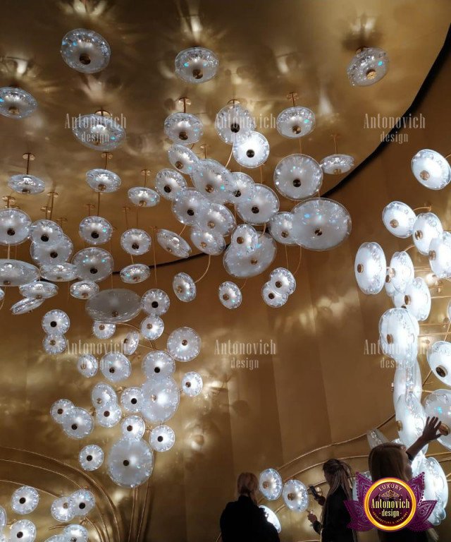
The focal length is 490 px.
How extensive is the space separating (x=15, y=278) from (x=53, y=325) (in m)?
1.62

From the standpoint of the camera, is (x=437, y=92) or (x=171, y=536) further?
(x=171, y=536)

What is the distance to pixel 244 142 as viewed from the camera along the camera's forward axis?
337cm

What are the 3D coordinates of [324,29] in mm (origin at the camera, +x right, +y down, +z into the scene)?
(649, -1583, 3207)

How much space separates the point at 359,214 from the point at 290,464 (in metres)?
2.64

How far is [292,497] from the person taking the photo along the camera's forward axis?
4320 millimetres

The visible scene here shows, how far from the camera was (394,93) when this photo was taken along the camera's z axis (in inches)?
152

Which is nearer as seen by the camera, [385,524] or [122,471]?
[385,524]

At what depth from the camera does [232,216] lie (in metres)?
3.42

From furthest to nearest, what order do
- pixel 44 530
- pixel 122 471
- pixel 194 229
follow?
pixel 44 530
pixel 122 471
pixel 194 229

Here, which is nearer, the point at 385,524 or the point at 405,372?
the point at 385,524

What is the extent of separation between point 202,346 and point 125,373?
1.18 metres

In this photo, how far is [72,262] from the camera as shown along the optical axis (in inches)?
151

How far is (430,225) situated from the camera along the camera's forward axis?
296 centimetres

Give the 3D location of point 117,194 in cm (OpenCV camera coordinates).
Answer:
(-112, -79, 507)

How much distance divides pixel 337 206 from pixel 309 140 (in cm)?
169

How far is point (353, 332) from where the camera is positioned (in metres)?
4.70

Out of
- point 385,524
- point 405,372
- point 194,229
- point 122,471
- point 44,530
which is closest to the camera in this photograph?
point 385,524

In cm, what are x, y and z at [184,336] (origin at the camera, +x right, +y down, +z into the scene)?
(-40, 63, 475)

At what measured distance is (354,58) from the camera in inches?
120

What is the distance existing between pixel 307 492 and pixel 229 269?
2.22m

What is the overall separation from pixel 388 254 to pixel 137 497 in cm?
409

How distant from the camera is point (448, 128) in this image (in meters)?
3.62
